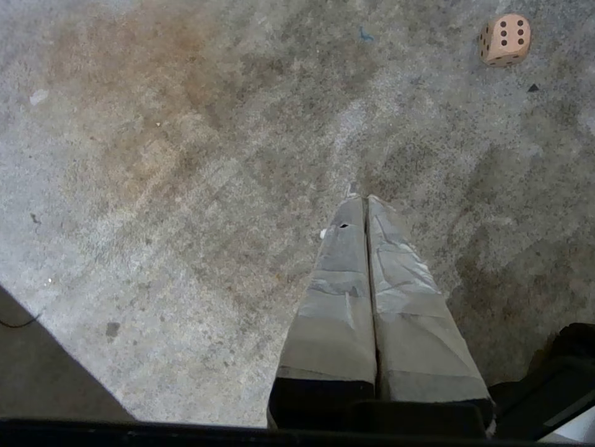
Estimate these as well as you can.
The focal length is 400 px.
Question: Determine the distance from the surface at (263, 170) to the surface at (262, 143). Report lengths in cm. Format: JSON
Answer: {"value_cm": 3.9}

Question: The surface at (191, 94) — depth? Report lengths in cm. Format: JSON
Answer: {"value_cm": 58.4}

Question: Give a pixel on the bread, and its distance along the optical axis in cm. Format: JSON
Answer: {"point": null, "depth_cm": null}

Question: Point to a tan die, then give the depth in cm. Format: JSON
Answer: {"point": [504, 40], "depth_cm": 49.4}

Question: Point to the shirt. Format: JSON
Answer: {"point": null}

